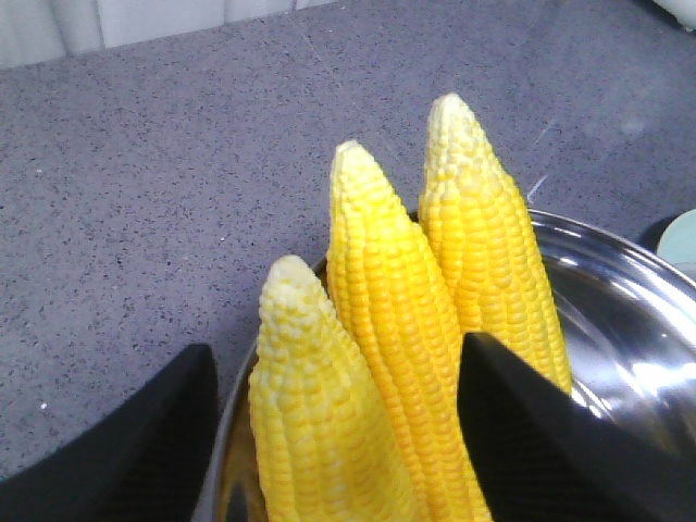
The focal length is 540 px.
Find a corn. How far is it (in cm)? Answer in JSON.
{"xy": [332, 464], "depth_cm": 15.1}
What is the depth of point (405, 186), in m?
0.425
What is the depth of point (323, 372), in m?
0.151
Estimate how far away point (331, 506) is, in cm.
15.3
